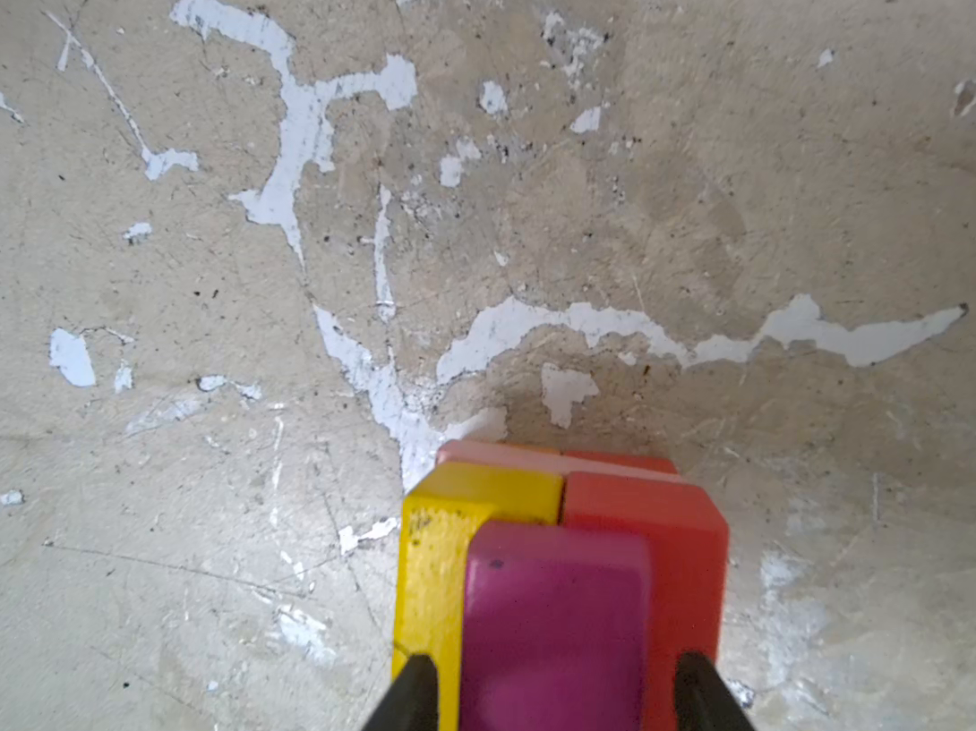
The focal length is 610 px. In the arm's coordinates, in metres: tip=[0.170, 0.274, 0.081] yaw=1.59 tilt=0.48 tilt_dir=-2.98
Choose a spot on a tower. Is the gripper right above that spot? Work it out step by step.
Tower: pixel (632, 522)
Going straight down, the gripper lands at: (545, 694)
Offset right in the picture ≈ 0.014 m
Offset up in the picture ≈ 0.022 m
Picture right, in the arm's axes = (cos(yaw), sin(yaw)) = (cos(1.59), sin(1.59)) = (-0.019, 1.000)
Picture up, in the arm's axes = (-sin(yaw), cos(yaw)) = (-1.000, -0.019)
Move = offset right · picture right + offset up · picture up = 0.014 · (-0.019, 1.000) + 0.022 · (-1.000, -0.019) = (-0.022, 0.014) m
Target = tip + move = (0.170, 0.274) + (-0.022, 0.014) = (0.148, 0.288) m
Length of the move = √((-0.022)² + 0.014²) = 0.026 m
Lined up (within 0.02 m)? 0.026 ≥ 0.02, so no
